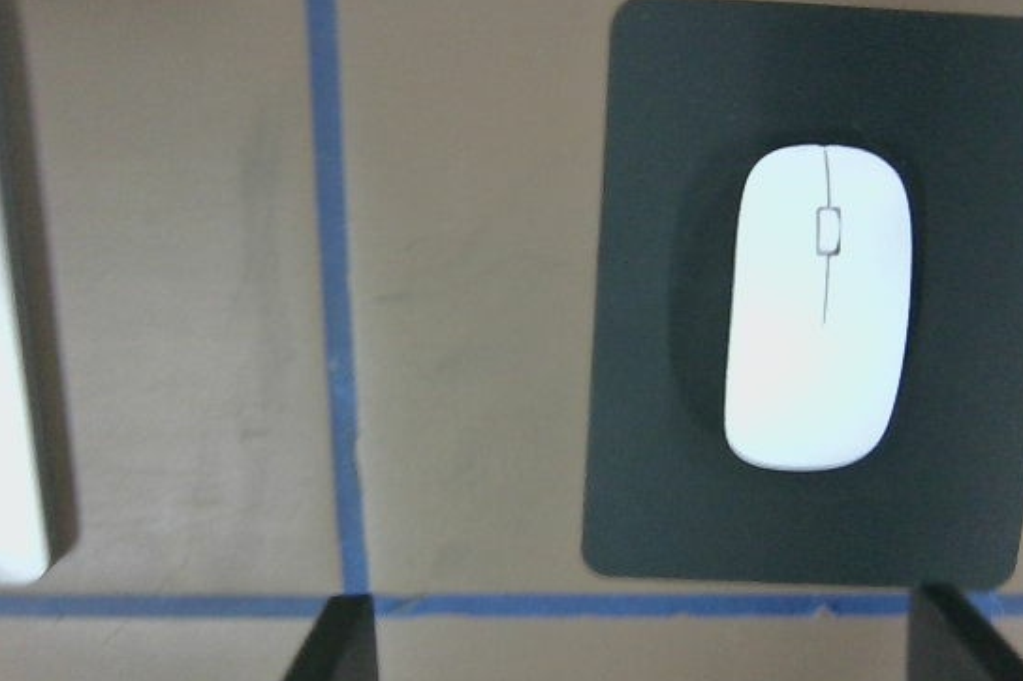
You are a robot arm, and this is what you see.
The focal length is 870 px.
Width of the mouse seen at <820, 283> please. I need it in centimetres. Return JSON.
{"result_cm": 5.9}
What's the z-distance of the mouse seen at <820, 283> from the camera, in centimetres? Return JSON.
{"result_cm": 28.3}
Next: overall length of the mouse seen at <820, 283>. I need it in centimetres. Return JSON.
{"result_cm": 11.0}
